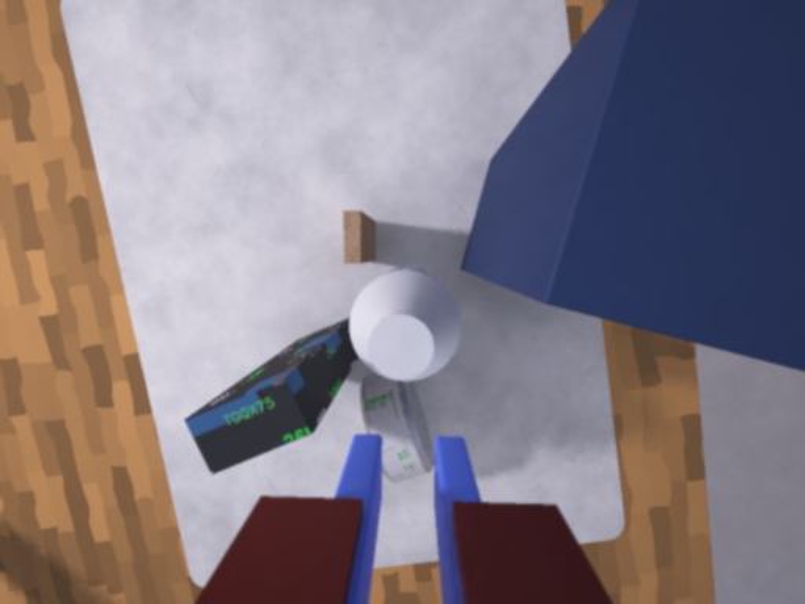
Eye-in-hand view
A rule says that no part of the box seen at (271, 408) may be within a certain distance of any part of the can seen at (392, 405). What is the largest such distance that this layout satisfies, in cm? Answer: Approx. 1.7 centimetres.
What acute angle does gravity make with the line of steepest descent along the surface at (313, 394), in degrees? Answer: Approx. 0 degrees.
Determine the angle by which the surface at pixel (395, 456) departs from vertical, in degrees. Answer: Approx. 79 degrees.
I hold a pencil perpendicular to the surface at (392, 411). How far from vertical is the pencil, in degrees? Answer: Approx. 32 degrees.
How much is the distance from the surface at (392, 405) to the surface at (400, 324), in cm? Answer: Approx. 12.8 centimetres.
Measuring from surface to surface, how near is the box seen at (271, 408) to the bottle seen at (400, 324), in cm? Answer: Approx. 1.9 centimetres.
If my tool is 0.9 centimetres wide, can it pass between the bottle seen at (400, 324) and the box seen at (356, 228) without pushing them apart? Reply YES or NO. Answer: YES.
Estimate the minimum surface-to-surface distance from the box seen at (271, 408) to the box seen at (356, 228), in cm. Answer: Approx. 4.9 centimetres.
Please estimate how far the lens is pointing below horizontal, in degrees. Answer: Approx. 83 degrees.
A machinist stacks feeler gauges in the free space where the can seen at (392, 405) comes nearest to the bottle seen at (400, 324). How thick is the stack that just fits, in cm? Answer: Approx. 1.5 centimetres.
